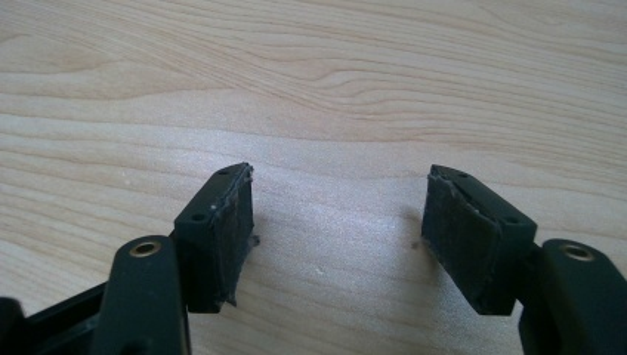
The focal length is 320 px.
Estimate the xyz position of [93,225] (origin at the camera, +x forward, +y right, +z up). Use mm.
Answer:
(107, -73, -16)

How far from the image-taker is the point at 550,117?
0.133 m

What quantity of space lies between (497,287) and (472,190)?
0.87 inches

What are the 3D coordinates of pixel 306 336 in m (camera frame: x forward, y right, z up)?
(0.091, -0.002, -0.045)

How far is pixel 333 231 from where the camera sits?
10.7cm

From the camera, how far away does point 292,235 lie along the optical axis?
0.106 metres

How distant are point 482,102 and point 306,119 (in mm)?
75

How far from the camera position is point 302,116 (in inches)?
5.14

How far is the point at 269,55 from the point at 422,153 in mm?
81

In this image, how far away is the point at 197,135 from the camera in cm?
12.5

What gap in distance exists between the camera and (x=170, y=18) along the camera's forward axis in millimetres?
160

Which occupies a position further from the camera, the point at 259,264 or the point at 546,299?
the point at 259,264

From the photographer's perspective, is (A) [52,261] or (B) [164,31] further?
(B) [164,31]

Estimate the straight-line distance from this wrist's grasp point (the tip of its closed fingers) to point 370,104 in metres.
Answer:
0.045

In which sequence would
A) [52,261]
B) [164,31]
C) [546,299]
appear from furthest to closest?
[164,31]
[52,261]
[546,299]

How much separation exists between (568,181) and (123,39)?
200mm

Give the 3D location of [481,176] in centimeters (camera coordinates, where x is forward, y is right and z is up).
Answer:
(11.8, 6.2, 0.0)

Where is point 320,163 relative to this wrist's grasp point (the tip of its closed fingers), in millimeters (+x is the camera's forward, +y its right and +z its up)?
(7, -6, 12)

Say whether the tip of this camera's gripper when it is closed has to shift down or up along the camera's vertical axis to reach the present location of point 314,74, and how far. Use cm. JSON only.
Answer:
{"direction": "up", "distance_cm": 5.2}

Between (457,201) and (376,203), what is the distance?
0.123 feet

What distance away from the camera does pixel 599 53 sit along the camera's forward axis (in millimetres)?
152

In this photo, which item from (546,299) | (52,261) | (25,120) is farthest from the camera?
(25,120)

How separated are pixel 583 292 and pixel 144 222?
0.377 feet

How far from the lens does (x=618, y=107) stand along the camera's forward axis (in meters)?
0.136

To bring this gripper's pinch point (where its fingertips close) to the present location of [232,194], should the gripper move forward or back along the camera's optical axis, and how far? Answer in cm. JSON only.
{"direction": "back", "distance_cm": 3.5}

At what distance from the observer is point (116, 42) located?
15.1 centimetres
